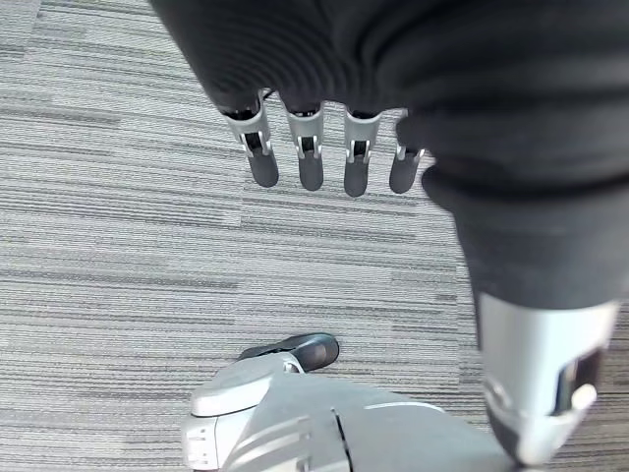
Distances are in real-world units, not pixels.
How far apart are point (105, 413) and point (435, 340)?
1.939ft

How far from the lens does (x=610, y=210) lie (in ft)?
0.15

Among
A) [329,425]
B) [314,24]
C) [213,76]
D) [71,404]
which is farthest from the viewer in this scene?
[71,404]

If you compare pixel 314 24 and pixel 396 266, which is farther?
pixel 396 266

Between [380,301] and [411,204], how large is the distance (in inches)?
8.25

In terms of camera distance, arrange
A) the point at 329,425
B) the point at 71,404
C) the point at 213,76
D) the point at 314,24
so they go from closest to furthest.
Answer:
the point at 314,24
the point at 213,76
the point at 329,425
the point at 71,404

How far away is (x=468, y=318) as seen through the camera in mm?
611

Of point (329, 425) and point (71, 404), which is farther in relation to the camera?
point (71, 404)

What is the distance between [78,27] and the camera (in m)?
0.59

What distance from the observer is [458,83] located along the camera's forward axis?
0.05 metres

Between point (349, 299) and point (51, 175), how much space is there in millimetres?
577

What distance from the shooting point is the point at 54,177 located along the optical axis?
1.788 ft

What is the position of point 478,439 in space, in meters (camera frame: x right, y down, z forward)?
(0.053, 0.062, 0.104)

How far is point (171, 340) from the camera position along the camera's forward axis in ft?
1.77

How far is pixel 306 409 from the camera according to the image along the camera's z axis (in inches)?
6.32

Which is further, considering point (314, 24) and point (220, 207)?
point (220, 207)

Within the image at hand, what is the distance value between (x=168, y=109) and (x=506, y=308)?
688 mm

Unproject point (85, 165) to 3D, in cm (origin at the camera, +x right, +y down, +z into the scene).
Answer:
(-42.2, -15.8, 55.5)

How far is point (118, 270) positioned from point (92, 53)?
0.42 metres

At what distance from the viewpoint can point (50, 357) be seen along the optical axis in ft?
1.67

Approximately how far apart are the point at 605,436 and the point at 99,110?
1.17 meters

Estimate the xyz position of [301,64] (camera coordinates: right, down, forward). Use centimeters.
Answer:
(-0.4, -4.2, 6.9)

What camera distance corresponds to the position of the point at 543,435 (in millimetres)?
71
